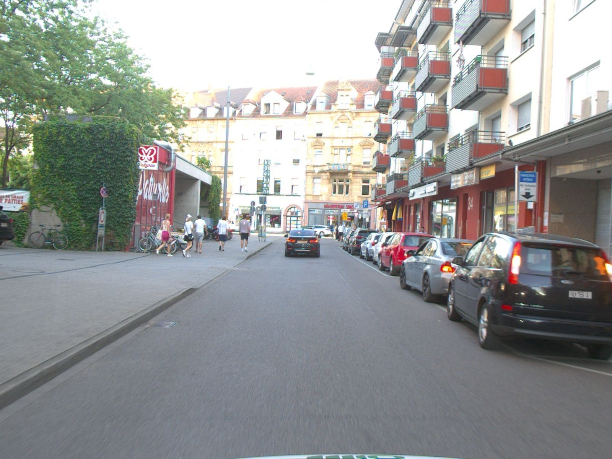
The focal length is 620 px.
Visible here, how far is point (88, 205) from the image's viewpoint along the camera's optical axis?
26547mm

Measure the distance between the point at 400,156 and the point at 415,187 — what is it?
1015 centimetres

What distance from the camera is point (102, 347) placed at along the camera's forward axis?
773cm

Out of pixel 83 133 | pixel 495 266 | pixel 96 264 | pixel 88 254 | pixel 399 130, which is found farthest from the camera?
pixel 399 130

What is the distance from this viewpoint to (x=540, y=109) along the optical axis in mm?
20572

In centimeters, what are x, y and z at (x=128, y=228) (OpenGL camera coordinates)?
(-760, 3, -2675)

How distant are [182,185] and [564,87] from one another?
30909 millimetres

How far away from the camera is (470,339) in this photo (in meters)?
8.91

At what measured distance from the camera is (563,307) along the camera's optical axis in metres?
7.67

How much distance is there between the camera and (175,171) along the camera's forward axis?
119 feet

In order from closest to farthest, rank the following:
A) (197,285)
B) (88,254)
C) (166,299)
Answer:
(166,299)
(197,285)
(88,254)

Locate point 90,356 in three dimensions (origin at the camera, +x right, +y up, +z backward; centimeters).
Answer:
(-254, -142, -736)

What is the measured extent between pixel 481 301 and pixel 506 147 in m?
12.5

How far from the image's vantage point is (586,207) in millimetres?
20016

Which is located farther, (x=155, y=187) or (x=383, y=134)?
(x=383, y=134)

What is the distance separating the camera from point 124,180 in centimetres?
2652

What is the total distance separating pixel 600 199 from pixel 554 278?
45.5ft

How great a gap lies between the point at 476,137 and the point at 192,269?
16408 millimetres

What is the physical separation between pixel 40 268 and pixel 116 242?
9573 mm

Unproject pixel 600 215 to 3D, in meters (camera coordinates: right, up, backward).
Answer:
(9.59, 0.43, -19.86)

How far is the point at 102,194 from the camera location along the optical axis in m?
26.4

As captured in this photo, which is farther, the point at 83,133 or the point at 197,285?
the point at 83,133

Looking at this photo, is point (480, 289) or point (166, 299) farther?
point (166, 299)
